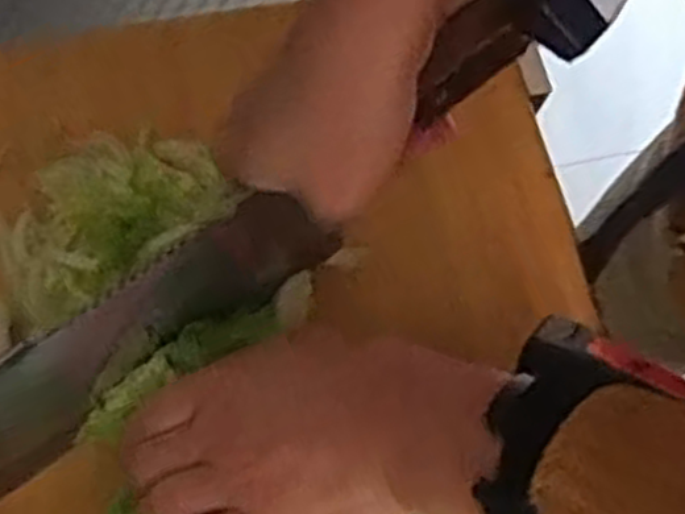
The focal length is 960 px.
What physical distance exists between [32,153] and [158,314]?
125mm

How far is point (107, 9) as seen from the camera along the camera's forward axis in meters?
0.513

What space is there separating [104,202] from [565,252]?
223mm

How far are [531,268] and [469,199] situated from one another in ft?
0.145

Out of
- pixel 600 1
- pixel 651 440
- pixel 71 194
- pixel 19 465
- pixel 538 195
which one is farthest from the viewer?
pixel 538 195

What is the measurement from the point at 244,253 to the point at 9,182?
0.134 metres

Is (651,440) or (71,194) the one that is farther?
(71,194)

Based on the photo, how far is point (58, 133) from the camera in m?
0.464

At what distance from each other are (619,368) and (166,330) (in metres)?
0.174

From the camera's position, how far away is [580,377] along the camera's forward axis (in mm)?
335

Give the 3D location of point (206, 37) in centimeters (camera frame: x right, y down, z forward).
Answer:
(-7.1, -11.4, 49.6)

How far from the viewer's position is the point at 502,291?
1.564 feet

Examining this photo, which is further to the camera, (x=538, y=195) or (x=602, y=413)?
(x=538, y=195)

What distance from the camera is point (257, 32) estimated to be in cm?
49.7

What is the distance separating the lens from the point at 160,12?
1.700ft

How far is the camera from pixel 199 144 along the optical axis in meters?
0.470

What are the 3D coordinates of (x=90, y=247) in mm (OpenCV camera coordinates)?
(-110, -4, 410)

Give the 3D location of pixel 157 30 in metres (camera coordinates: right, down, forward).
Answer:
(-0.097, -0.118, 0.497)

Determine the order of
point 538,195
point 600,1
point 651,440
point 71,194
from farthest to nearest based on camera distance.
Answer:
point 538,195 > point 71,194 > point 600,1 > point 651,440

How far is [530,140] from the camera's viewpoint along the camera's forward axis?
1.618 ft

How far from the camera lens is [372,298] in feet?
1.545

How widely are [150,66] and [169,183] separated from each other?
9.3 centimetres

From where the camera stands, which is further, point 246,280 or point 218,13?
point 218,13
